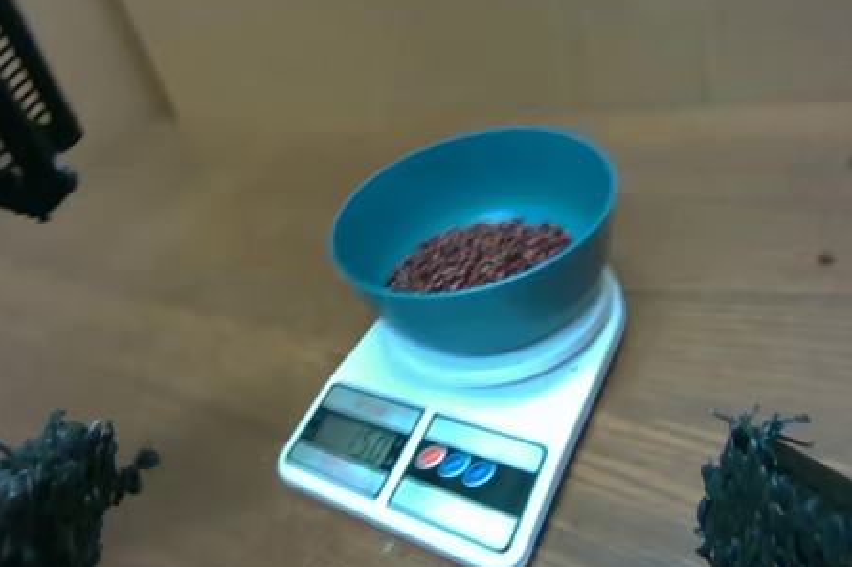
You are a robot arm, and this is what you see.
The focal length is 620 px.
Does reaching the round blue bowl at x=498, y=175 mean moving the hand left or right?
Right
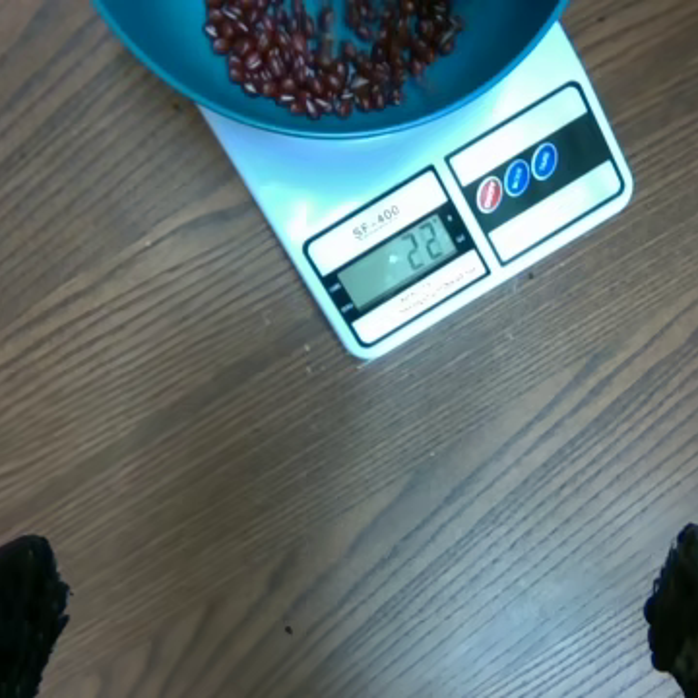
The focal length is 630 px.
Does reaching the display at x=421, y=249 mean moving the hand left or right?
Right
